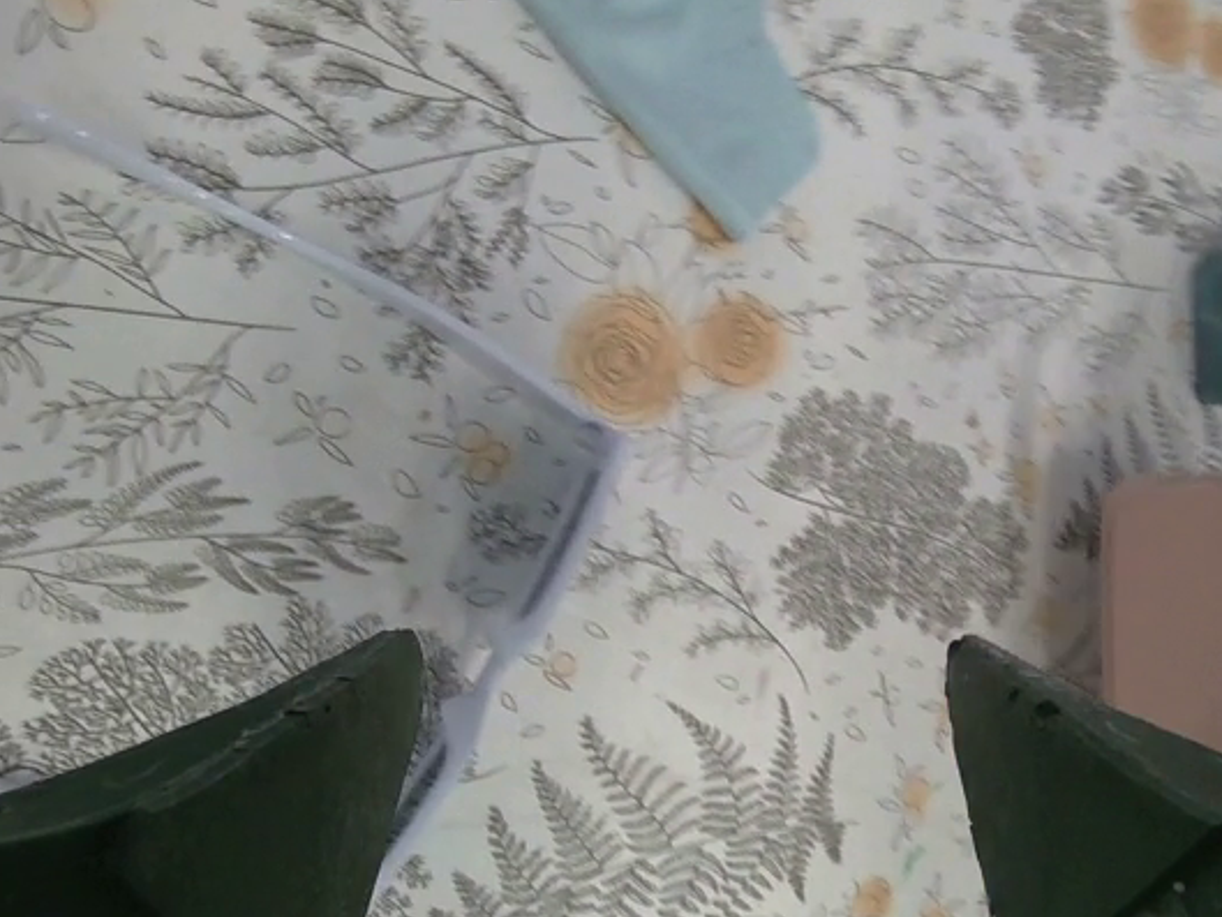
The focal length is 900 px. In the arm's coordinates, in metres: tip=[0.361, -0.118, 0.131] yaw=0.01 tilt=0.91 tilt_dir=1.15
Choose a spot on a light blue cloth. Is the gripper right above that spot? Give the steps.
Light blue cloth: at (673, 49)
Where the gripper would land: (478, 576)
Error right in the picture ≈ 0.057 m
Error up in the picture ≈ 0.155 m
Picture right, in the arm's axes = (cos(yaw), sin(yaw)) = (cos(0.01), sin(0.01)) = (1.000, 0.010)
Picture up, in the arm's axes = (-sin(yaw), cos(yaw)) = (-0.010, 1.000)
Move = error right × picture right + error up × picture up = 0.057 × (1.000, 0.010) + 0.155 × (-0.010, 1.000) = (0.055, 0.156) m
Target = tip + move = (0.361, -0.118) + (0.055, 0.156) = (0.416, 0.038) m
Distance to move = √(0.055² + 0.156²) = 0.165 m
Lined up (within 0.02 m)? 0.165 ≥ 0.02, so no
